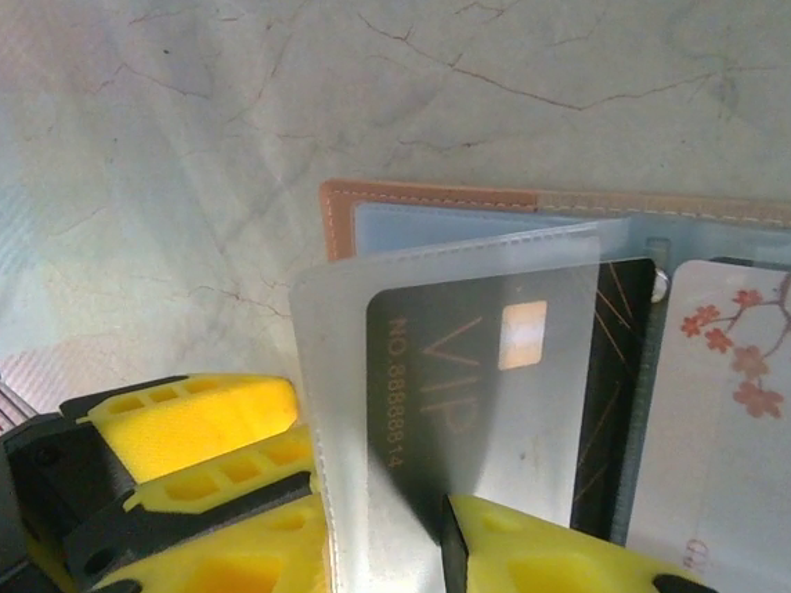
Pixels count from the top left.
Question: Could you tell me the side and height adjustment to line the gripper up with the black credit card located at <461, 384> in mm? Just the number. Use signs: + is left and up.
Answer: [-11, 24]

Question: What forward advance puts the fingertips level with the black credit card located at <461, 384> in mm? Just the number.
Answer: 6

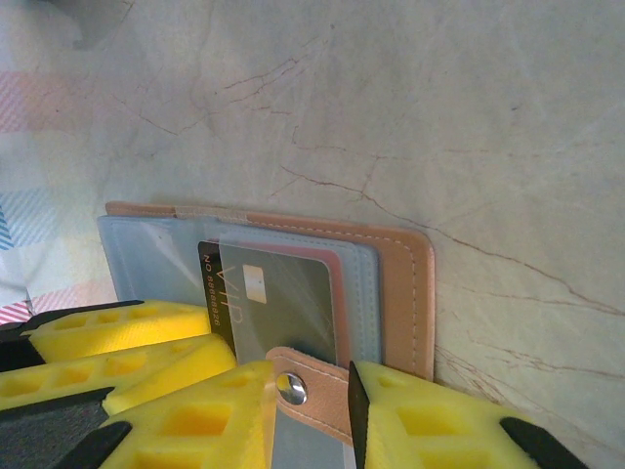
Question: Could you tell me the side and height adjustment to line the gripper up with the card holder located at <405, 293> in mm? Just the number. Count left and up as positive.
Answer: [-19, 25]

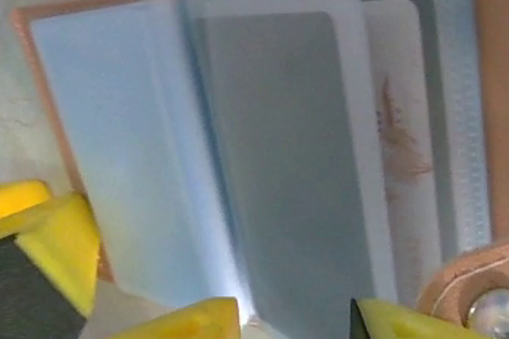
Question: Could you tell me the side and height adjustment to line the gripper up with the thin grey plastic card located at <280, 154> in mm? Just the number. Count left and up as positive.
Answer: [3, 6]

